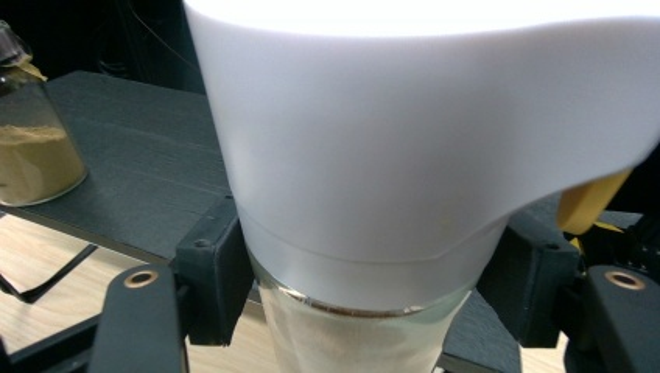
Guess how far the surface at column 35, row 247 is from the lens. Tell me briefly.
17.5 inches or so.

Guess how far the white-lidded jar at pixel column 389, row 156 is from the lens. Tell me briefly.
1.8 inches or so.

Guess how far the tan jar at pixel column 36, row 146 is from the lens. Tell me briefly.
8.3 inches or so.

